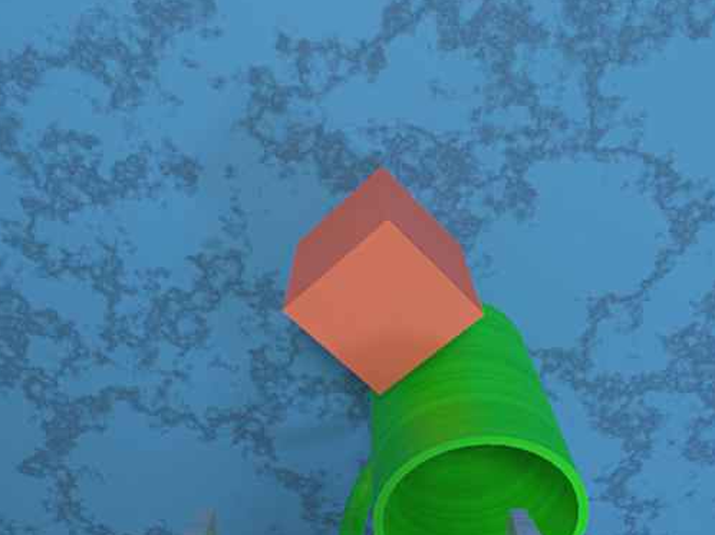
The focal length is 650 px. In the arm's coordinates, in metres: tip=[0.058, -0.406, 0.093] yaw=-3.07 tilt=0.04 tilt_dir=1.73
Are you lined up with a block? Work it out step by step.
Block: pixel (381, 283)
Going straight down, the gripper lands at: (361, 287)
Offset right in the image ≈ 0.006 m
Offset up in the image ≈ 0.001 m
Image right, in the arm's axes = (cos(yaw), sin(yaw)) = (cos(-3.07), sin(-3.07)) = (-0.997, -0.072)
Image up, in the arm's axes = (-sin(yaw), cos(yaw)) = (0.072, -0.997)
Move = offset right × image right + offset up × image up = 0.006 × (-0.997, -0.072) + 0.001 × (0.072, -0.997) = (-0.006, -0.001) m
Target = tip + move = (0.058, -0.406) + (-0.006, -0.001) = (0.052, -0.407) m
Distance to move = √((-0.006)² + (-0.001)²) = 0.006 m
Lined up (within 0.02 m)? 0.006 < 0.02, so yes
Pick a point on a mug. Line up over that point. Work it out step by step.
Mug: pixel (467, 484)
Going straight down, the gripper lands at: (361, 287)
Offset right in the image ≈ 0.041 m
Offset up in the image ≈ -0.095 m
Image right, in the arm's axes = (cos(yaw), sin(yaw)) = (cos(-3.07), sin(-3.07)) = (-0.997, -0.072)
Image up, in the arm's axes = (-sin(yaw), cos(yaw)) = (0.072, -0.997)
Move = offset right × image right + offset up × image up = 0.041 × (-0.997, -0.072) + (-0.095) × (0.072, -0.997) = (-0.048, 0.092) m
Target = tip + move = (0.058, -0.406) + (-0.048, 0.092) = (0.010, -0.314) m
Distance to move = √((-0.048)² + 0.092²) = 0.104 m
Lined up to begin with (within 0.02 m)? 0.104 ≥ 0.02, so no
